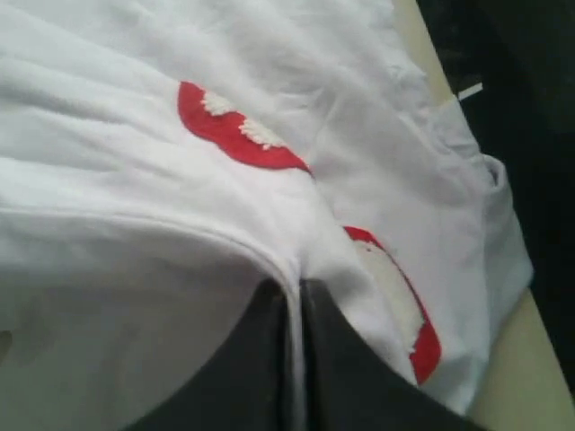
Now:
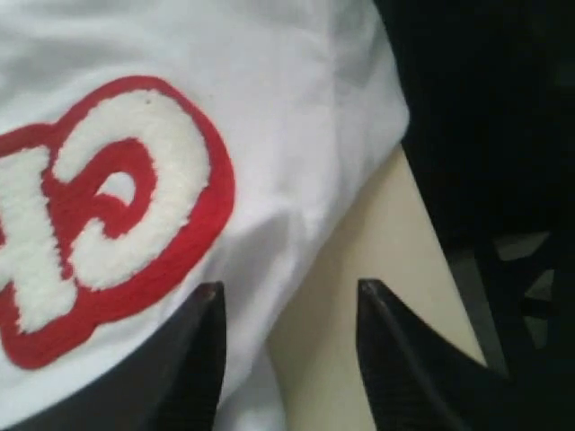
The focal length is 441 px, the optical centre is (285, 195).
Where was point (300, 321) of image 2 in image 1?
out of view
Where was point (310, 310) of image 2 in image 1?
out of view
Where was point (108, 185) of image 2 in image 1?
hidden
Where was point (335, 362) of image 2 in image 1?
out of view
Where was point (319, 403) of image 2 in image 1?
out of view
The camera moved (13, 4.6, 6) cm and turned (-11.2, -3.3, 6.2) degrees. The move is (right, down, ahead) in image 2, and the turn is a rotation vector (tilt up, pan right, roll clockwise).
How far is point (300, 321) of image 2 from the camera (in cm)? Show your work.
In image 1: out of view, so can't triangulate
Estimated depth ≈ 18.0 cm
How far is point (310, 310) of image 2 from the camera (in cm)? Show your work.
In image 1: out of view, so can't triangulate
Estimated depth ≈ 18.2 cm
